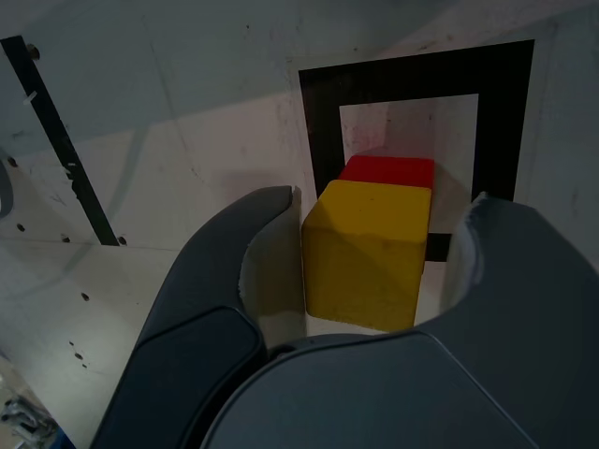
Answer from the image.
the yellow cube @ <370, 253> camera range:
0.113 meters
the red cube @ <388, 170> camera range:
0.164 meters
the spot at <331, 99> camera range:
0.176 meters
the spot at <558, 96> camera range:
0.146 meters
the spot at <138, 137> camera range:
0.226 meters
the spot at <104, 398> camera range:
0.450 meters
